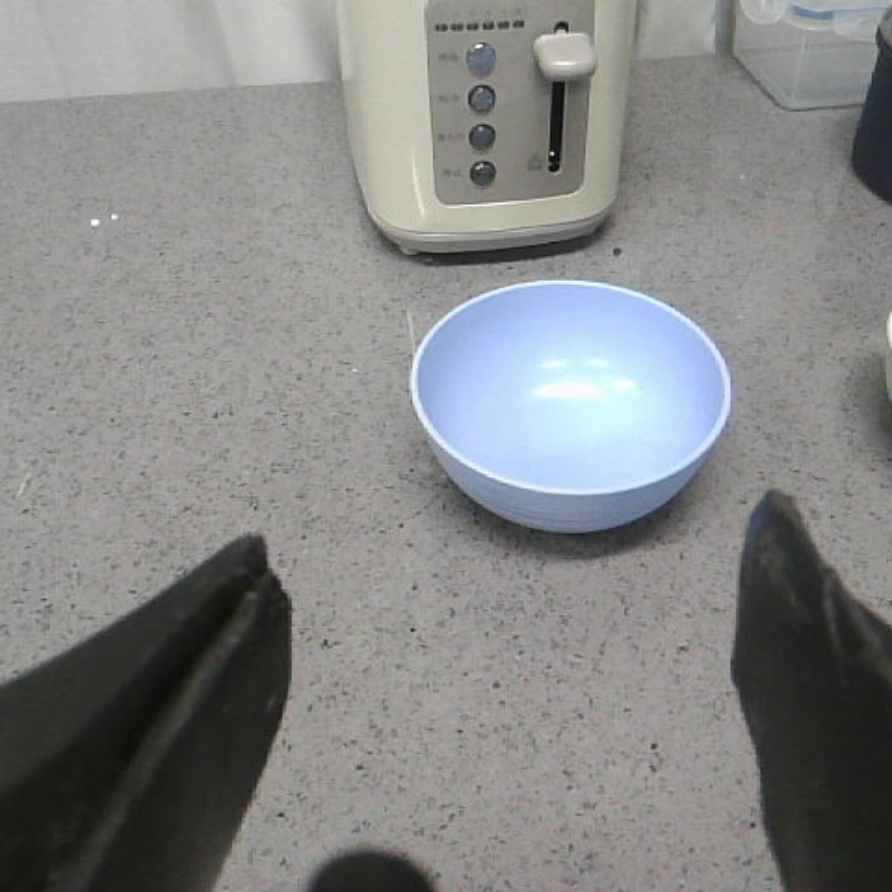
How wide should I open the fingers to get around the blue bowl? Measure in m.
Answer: 0.127
